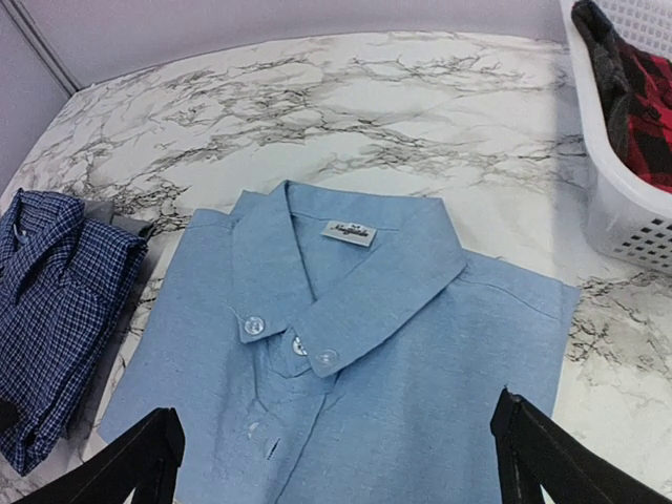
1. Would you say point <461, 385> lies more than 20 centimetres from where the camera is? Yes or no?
no
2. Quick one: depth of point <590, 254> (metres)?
approximately 0.212 metres
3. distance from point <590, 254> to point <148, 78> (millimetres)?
approximately 648 millimetres
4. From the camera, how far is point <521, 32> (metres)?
approximately 0.365 metres
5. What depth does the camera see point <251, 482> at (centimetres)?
approximately 15.9 centimetres
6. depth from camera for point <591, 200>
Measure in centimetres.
approximately 19.1 centimetres
